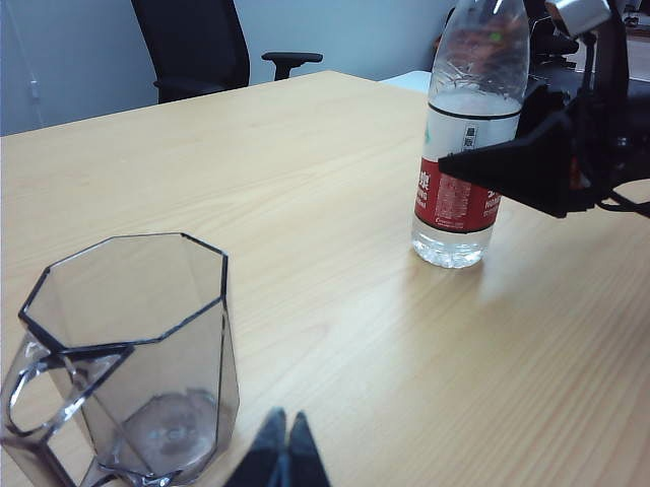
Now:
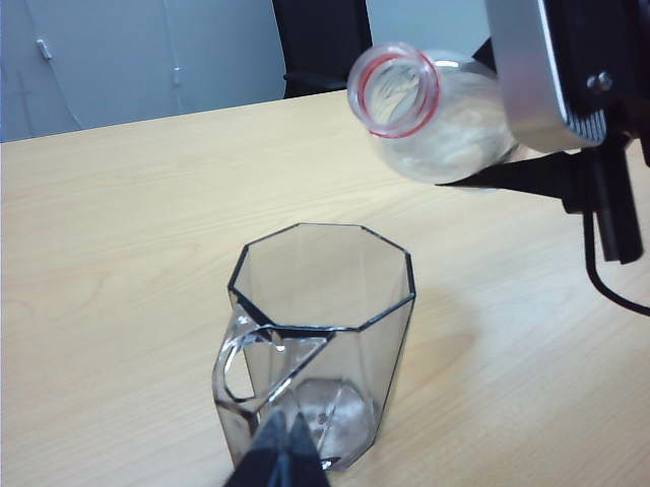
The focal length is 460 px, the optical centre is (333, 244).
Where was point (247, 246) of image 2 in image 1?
[48, 267]
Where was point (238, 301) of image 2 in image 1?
[28, 329]
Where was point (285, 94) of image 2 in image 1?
[159, 102]
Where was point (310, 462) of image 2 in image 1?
on the gripper
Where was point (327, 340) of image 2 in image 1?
[123, 356]
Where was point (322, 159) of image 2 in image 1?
[184, 167]
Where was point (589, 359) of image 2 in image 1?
[430, 330]
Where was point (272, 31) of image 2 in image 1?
[139, 37]
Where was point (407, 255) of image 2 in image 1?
[225, 257]
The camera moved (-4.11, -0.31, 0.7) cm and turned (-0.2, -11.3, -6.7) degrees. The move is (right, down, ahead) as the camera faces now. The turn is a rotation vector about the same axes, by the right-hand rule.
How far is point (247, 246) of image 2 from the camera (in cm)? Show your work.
Same point in image 1: (48, 267)
Lens distortion: small
Without the rotation = (48, 267) rotated by (0.2, 11.3, 6.7) degrees = (160, 238)
Disparity in x = 160 - 247 = -87 px
Pixels from centre = 160 - 333 = -173 px
Depth = (focal length * move right - pixels from centre * move ahead) / disparity = (460 * (-4.11) - (-173) * 0.7) / (-87) = (-1890.6 - (-121.1)) / (-87) = -1769.5 / (-87) = 20.3 cm
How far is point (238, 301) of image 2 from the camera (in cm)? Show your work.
Same point in image 1: (28, 329)
Lens distortion: small
Without the rotation = (28, 329) rotated by (0.2, 11.3, 6.7) degrees = (138, 291)
Disparity in x = 138 - 238 = -100 px
Pixels from centre = 138 - 333 = -195 px
Depth = (focal length * move right - pixels from centre * move ahead) / disparity = (460 * (-4.11) - (-195) * 0.7) / (-100) = (-1890.6 - (-136.5)) / (-100) = -1754.1 / (-100) = 17.5 cm
